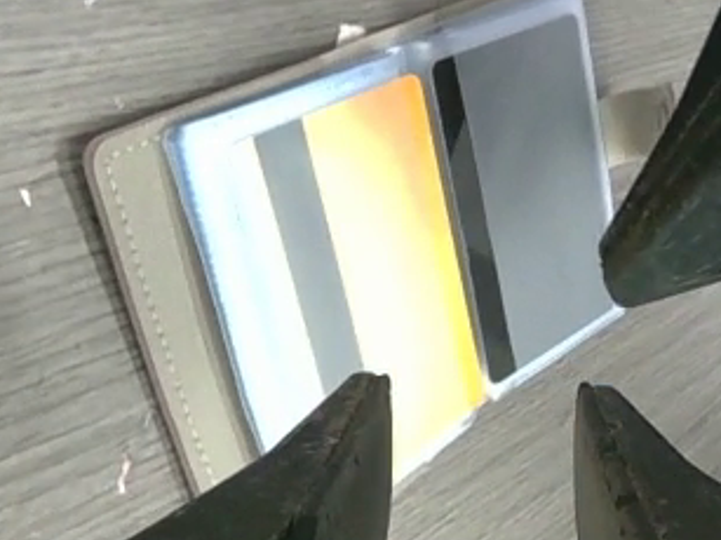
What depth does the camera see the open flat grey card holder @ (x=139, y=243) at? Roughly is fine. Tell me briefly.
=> Roughly 0.20 meters from the viewpoint.
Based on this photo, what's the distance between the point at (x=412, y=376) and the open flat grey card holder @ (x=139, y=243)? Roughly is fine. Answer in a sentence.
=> That's roughly 0.07 meters.
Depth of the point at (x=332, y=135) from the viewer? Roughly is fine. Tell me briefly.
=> Looks like 0.21 meters.
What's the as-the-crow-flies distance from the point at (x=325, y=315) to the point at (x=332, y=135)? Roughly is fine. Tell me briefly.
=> Best guess: 0.04 meters.
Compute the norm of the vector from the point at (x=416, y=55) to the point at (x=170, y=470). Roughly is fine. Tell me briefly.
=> Approximately 0.11 meters.
